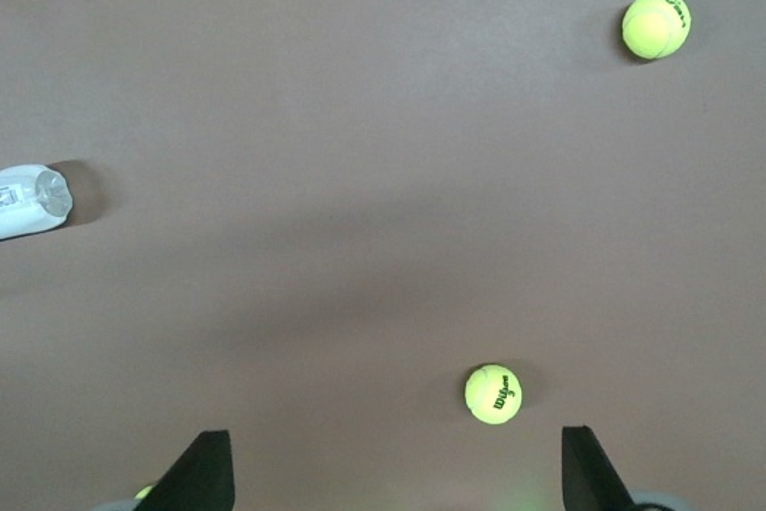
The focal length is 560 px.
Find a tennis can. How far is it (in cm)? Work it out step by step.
Location: (12, 204)
Edges: (9, 168), (23, 235)
Size in pixels = √((23 − 9)² + (235 − 168)²) = 68 px
True size ≈ 7.5 cm
Distance from the camera = focal length × true size ÷ size in pixels = 560 × 7.5 ÷ 68 = 61.8 cm
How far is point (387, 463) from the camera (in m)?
0.743
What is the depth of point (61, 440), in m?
0.739
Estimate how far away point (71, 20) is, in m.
0.620
